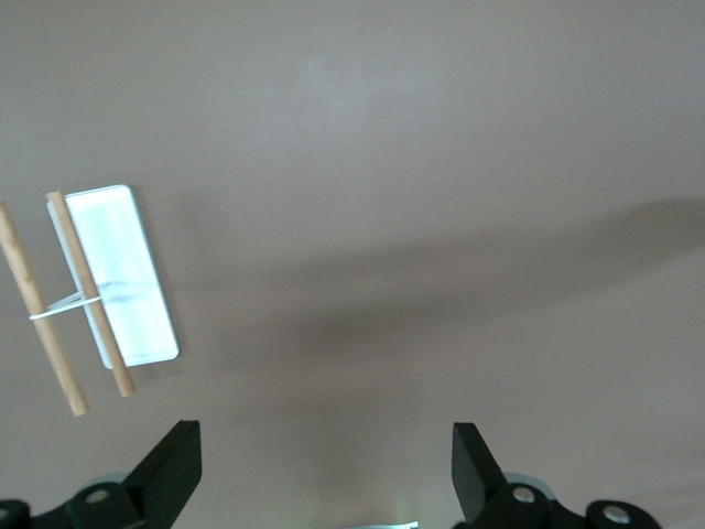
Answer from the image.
**Question:** Say whether the rack at pixel 93,289 is less than 0.2 meters from the pincer tips.
**Answer:** No

